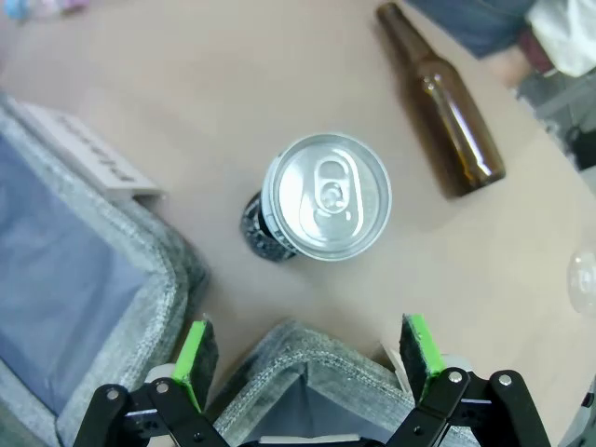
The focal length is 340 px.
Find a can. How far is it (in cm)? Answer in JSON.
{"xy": [321, 207], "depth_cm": 13.7}
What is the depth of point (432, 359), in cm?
9.9
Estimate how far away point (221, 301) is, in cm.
24.5
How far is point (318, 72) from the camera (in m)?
0.284
